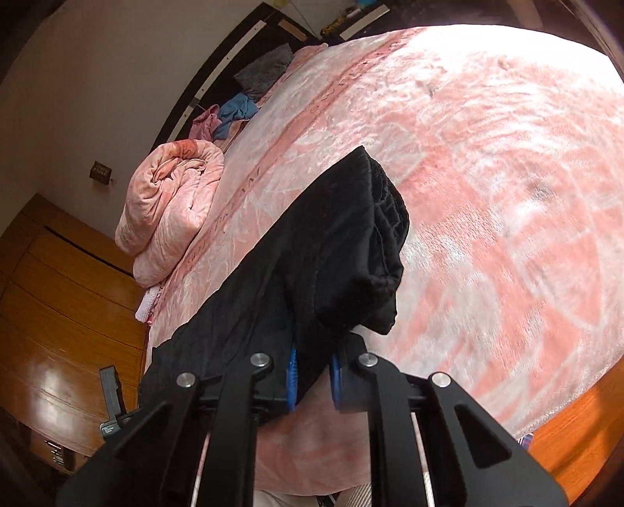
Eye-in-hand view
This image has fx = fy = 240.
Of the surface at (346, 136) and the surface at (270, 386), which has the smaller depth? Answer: The surface at (270, 386)
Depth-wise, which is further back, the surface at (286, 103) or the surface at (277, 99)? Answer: The surface at (277, 99)
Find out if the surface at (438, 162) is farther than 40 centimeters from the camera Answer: No
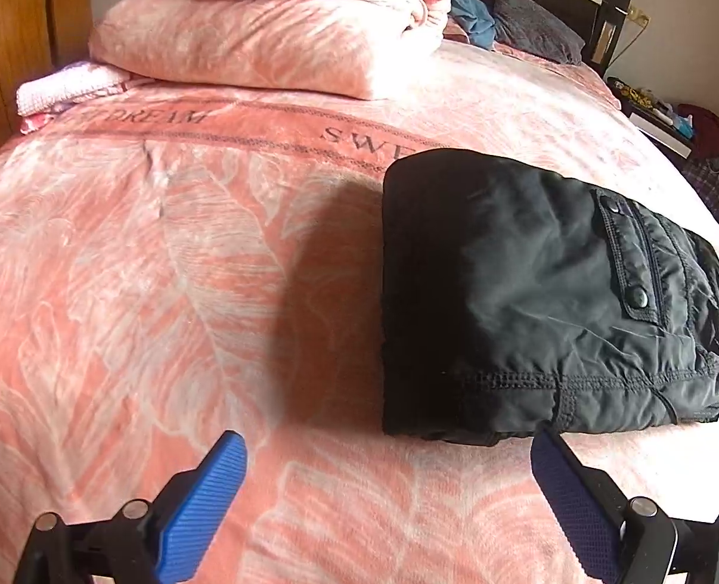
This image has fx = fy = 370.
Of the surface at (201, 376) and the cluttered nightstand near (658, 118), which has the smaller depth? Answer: The surface at (201, 376)
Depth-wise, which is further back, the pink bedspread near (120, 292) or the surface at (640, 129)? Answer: The surface at (640, 129)
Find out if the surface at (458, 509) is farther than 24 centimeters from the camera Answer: No
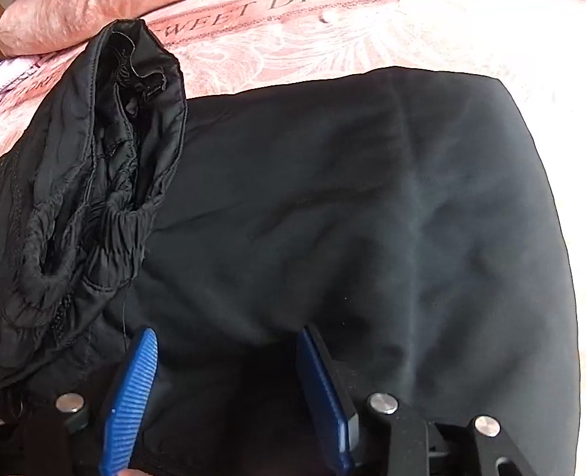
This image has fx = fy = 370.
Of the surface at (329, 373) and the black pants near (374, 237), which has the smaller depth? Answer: The surface at (329, 373)
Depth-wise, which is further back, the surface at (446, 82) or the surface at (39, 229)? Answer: The surface at (446, 82)
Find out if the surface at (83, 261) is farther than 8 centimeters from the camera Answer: Yes
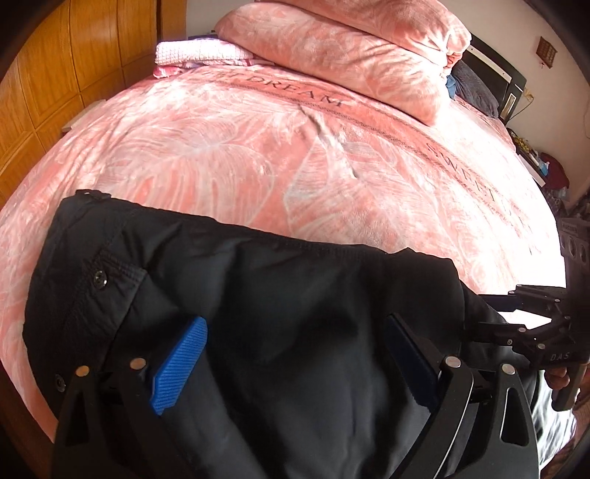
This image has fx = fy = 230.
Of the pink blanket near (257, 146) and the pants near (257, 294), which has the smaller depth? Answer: The pants
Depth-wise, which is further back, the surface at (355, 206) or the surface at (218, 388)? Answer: The surface at (355, 206)
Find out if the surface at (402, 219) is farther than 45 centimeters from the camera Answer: No
